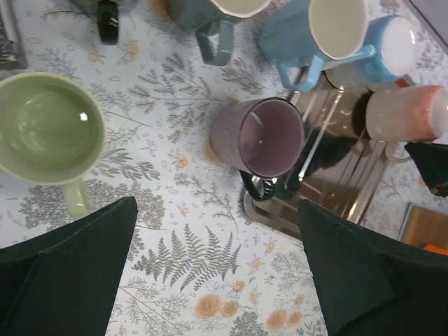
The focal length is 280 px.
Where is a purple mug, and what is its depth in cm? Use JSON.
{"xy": [257, 136], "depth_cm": 38.4}
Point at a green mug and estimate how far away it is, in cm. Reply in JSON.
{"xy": [52, 119], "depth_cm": 28.4}
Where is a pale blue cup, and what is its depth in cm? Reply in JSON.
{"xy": [318, 35], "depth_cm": 29.8}
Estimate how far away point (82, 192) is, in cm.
24.2
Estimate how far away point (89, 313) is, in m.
0.10
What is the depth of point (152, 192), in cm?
34.5
